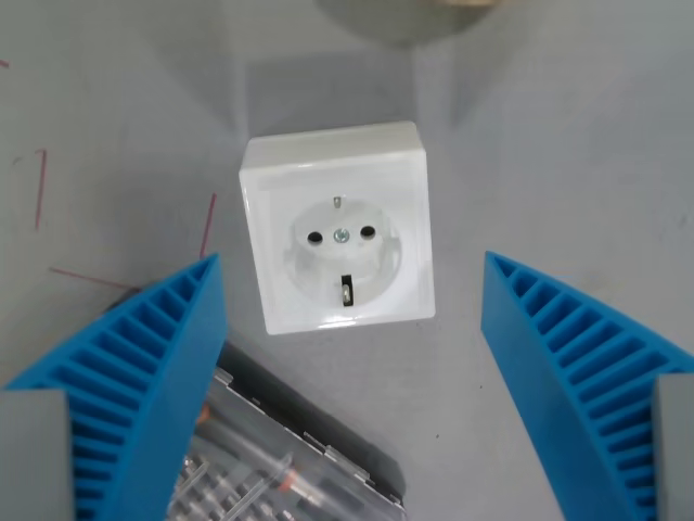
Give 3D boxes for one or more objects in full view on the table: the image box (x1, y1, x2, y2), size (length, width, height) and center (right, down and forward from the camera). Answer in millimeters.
white power socket: [240, 122, 435, 334]; [61, 60, 50]; [-2, -15, 241] mm

